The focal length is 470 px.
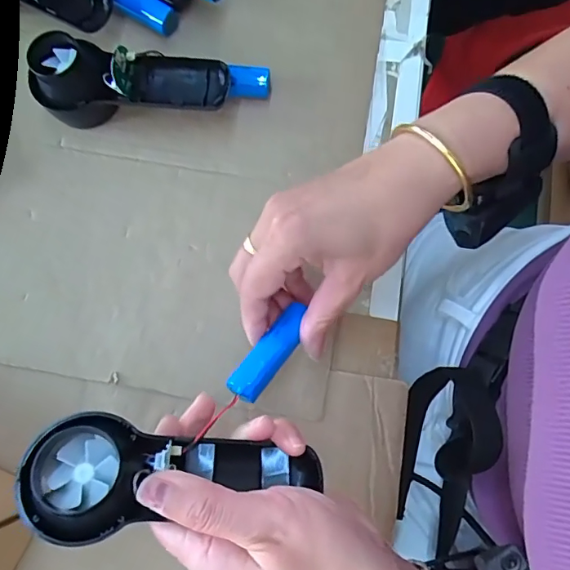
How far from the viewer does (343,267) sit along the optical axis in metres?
0.268

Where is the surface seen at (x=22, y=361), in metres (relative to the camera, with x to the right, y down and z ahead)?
(-0.192, 0.056, 0.343)

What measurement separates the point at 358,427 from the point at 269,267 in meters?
0.145

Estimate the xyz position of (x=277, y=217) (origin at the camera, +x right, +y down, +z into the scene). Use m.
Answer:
(-0.004, -0.037, 0.258)

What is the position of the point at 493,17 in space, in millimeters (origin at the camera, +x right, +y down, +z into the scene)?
(309, -397, 694)

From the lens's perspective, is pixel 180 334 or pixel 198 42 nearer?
pixel 180 334

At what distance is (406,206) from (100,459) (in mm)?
203

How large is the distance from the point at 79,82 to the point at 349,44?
224mm

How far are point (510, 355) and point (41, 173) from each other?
0.376 m

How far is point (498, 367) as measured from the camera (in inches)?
12.57

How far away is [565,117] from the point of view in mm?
274

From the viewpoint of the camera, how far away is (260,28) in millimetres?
406

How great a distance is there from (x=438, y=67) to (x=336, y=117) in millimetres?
498

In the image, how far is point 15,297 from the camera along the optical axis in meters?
0.350

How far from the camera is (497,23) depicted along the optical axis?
70.7cm

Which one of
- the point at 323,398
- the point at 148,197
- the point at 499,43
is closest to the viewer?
the point at 323,398

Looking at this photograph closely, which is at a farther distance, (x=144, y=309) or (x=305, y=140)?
(x=305, y=140)

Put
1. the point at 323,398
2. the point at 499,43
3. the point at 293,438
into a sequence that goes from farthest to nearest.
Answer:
the point at 499,43, the point at 323,398, the point at 293,438

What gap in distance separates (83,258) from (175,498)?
21.4 centimetres

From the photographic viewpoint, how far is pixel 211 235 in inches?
14.32

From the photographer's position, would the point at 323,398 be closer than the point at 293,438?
No

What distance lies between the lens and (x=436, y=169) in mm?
255

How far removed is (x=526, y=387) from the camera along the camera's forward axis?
0.978ft
